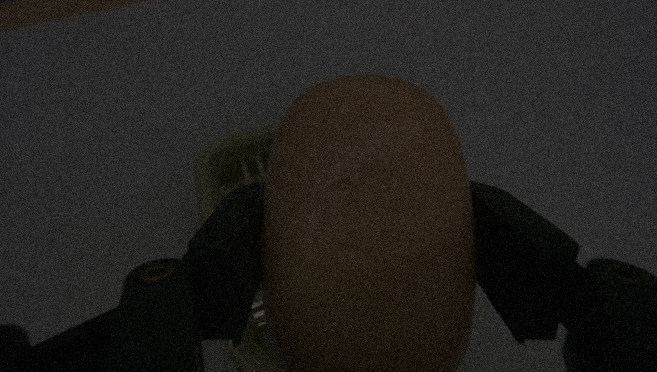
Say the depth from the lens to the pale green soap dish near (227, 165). ~7.3 inches.
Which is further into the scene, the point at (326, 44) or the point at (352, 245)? The point at (326, 44).
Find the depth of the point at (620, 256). ~7.6 inches.
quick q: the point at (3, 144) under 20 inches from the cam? Yes.
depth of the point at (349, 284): ~2.8 inches.
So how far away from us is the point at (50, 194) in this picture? ~7.8 inches.
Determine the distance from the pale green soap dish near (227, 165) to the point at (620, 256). ~9.1 inches.
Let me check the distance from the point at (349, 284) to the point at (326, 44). ~9.0 inches.
